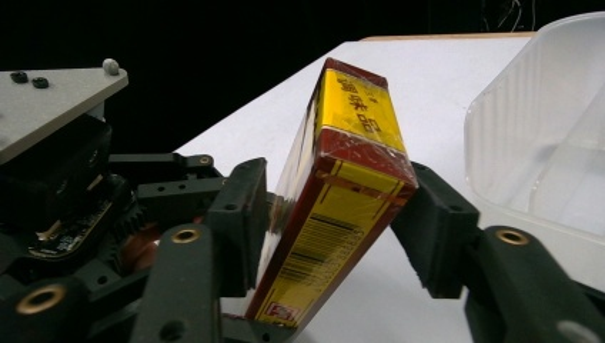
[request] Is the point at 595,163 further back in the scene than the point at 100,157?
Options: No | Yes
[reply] Yes
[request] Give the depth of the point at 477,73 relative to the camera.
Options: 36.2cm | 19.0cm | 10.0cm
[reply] 36.2cm
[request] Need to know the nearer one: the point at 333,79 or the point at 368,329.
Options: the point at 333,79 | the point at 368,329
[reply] the point at 333,79
